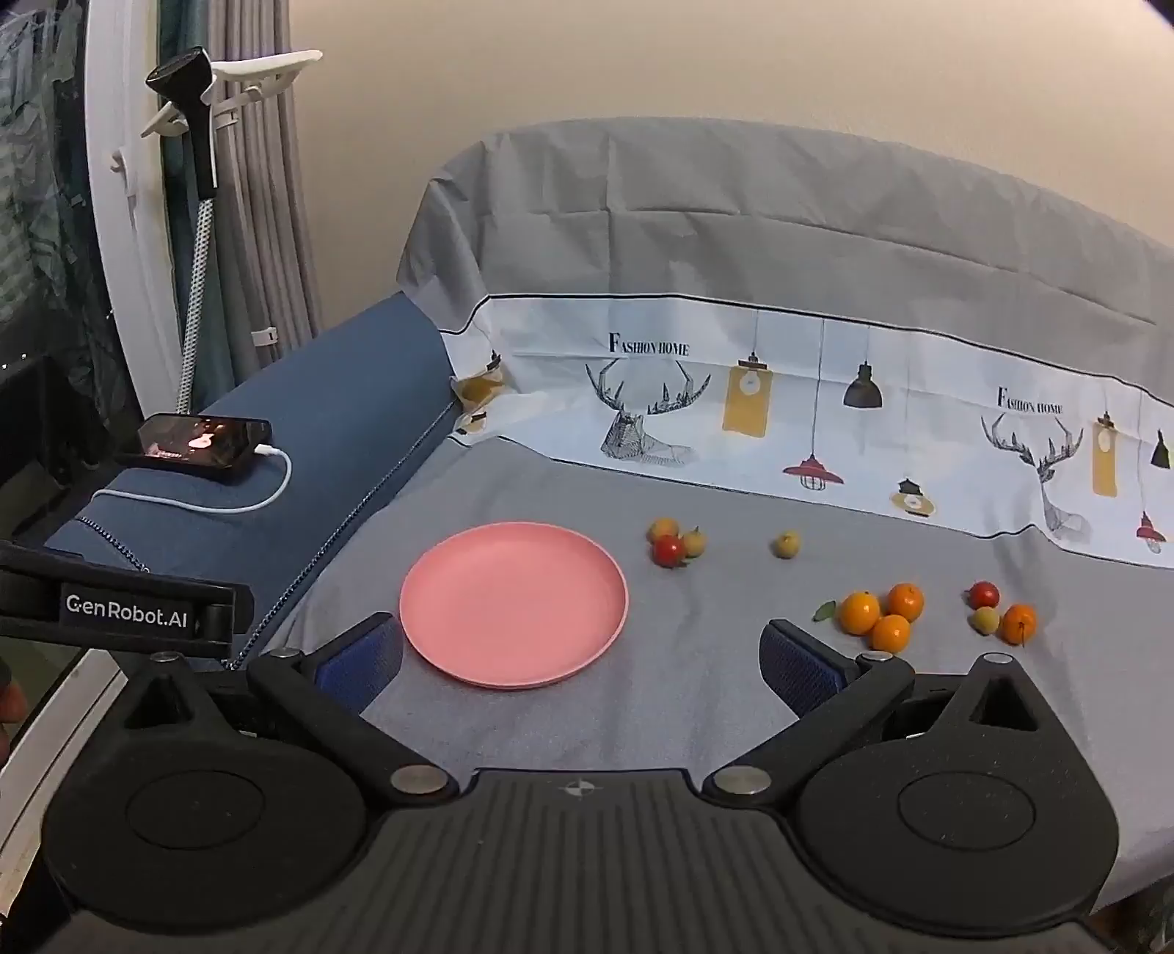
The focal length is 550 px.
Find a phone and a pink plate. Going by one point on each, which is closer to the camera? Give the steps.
Phone: pixel (202, 445), depth: about 39.7 cm
Pink plate: pixel (503, 604), depth: about 48.6 cm
Comparison: 39.7 < 48.6
Closer: phone
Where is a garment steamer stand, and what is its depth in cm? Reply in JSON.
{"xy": [193, 104], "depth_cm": 51.4}
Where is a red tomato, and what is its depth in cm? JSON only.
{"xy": [666, 548], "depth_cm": 53.8}
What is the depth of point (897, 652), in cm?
41.9
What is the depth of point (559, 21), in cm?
67.4
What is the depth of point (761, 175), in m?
0.65
